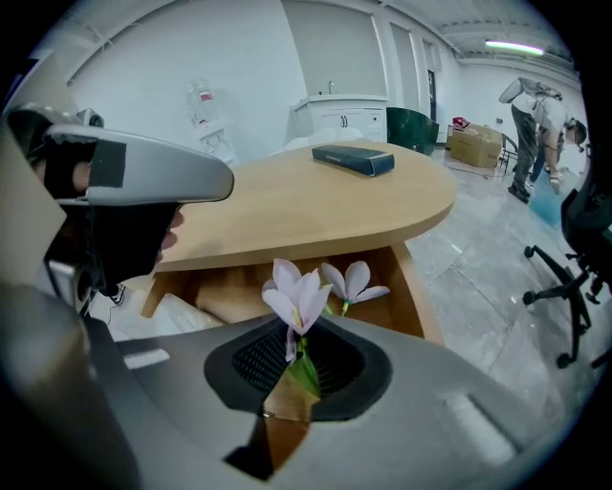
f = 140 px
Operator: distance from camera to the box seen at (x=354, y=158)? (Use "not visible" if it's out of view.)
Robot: About 0.164 m from the camera.
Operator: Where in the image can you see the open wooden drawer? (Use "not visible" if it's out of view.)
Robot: (x=408, y=293)
